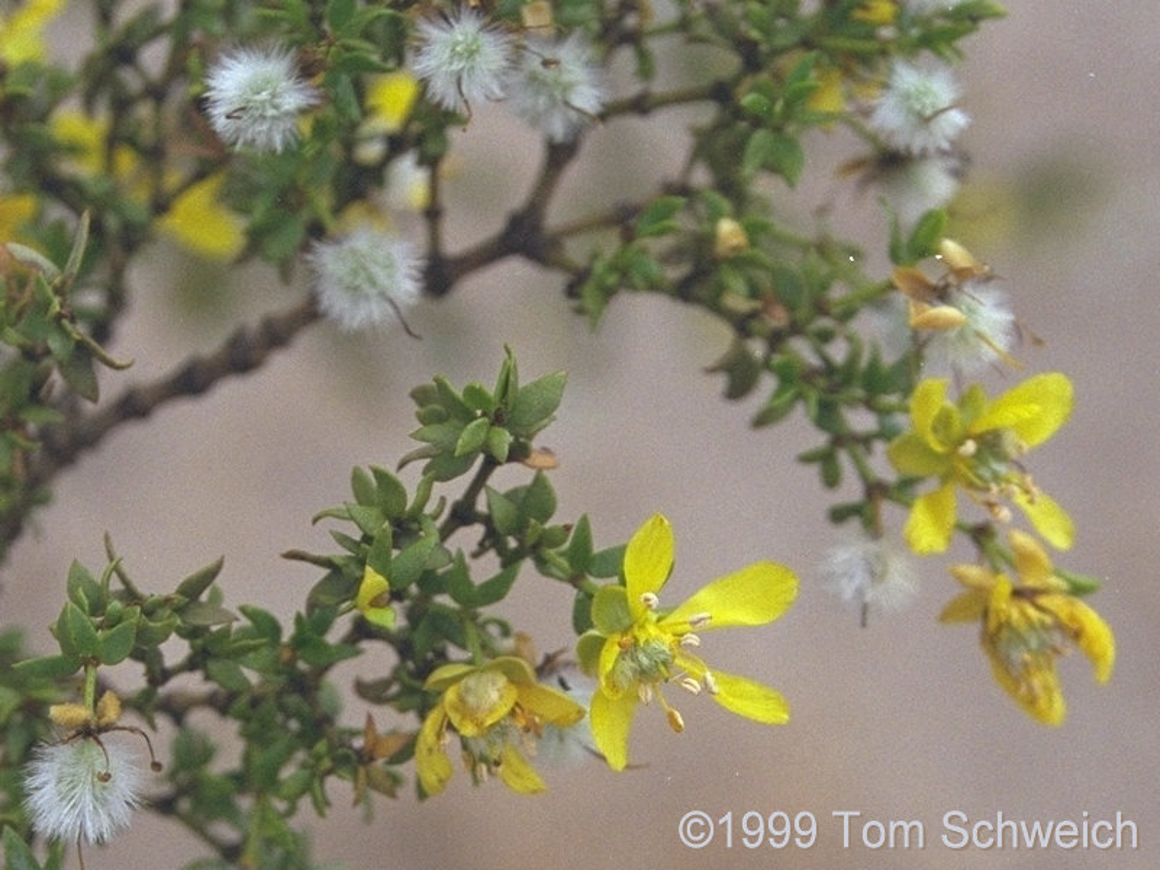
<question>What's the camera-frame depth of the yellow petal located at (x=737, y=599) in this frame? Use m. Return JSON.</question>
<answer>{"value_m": 0.176}</answer>
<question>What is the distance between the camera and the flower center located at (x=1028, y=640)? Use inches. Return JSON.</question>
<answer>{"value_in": 7.3}</answer>
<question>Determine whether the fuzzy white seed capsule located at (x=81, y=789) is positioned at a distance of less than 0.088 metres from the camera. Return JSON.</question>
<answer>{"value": false}</answer>
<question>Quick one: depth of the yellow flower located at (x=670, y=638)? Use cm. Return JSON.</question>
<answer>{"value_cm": 17.2}</answer>
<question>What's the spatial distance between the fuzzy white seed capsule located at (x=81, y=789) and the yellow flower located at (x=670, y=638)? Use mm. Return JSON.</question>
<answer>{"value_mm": 45}</answer>
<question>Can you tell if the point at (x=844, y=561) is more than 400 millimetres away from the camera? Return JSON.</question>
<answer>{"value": false}</answer>
